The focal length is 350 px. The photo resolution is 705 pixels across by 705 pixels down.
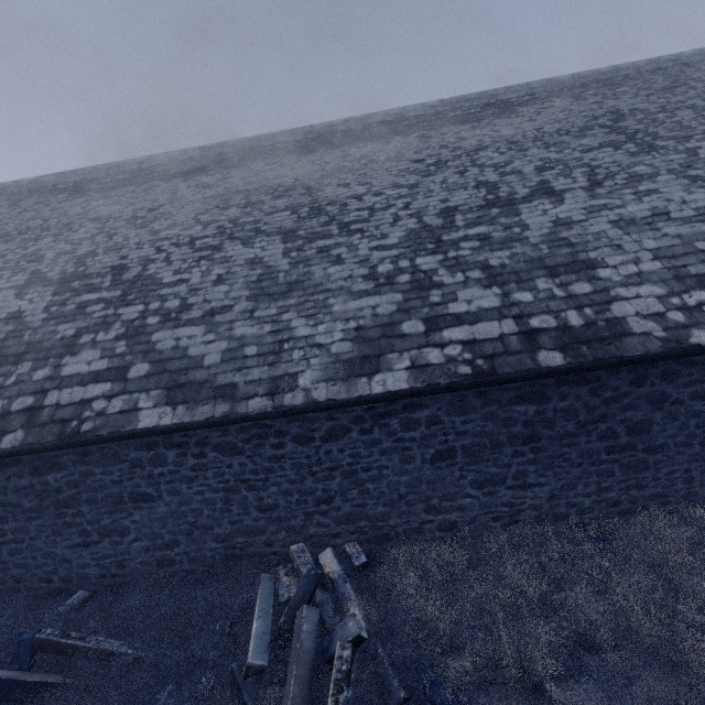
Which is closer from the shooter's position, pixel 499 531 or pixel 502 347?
pixel 502 347

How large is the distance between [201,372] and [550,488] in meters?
5.64

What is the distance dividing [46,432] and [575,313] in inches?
317

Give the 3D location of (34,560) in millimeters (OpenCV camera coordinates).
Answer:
(-5205, 3401, 5773)

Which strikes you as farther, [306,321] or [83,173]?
[83,173]

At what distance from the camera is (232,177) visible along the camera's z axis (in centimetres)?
958

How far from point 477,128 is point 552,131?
179 centimetres

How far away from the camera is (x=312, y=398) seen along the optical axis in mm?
4977

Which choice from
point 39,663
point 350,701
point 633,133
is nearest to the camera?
point 350,701

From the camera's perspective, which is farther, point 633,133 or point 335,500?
point 633,133

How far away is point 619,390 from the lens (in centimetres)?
501

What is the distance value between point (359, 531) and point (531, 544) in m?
2.49

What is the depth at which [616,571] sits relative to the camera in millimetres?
4566

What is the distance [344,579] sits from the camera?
482 centimetres

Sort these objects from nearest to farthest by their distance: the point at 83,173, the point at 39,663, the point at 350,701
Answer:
the point at 350,701, the point at 39,663, the point at 83,173

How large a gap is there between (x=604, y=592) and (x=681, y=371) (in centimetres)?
313

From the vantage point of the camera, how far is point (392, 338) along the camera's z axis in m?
5.41

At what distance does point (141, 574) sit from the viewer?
5.72 m

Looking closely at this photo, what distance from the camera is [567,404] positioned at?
5.07 metres

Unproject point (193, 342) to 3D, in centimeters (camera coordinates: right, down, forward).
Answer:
(-268, -18, 595)

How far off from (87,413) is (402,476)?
4.88 meters

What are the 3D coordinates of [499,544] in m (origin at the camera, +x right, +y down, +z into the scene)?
(2.20, 2.87, 5.27)

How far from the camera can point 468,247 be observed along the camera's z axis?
640 centimetres
